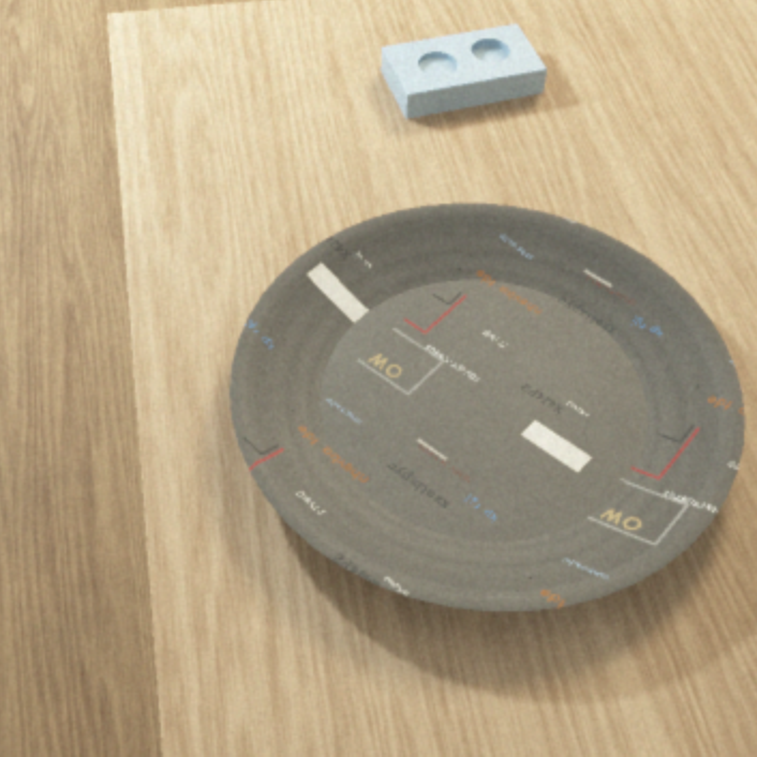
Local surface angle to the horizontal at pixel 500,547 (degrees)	18 deg
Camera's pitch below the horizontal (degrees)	52 deg
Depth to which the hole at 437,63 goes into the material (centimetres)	0.4 cm
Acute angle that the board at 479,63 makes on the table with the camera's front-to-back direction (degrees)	70 deg
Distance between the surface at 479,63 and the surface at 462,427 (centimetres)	21.6 cm
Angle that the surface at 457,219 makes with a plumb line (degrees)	64 deg
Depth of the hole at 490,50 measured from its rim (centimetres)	0.5 cm
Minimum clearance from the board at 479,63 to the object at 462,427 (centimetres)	7.8 cm
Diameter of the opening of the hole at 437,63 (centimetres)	2.0 cm
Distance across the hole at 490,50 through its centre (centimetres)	2.0 cm
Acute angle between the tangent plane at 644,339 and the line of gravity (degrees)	69 deg
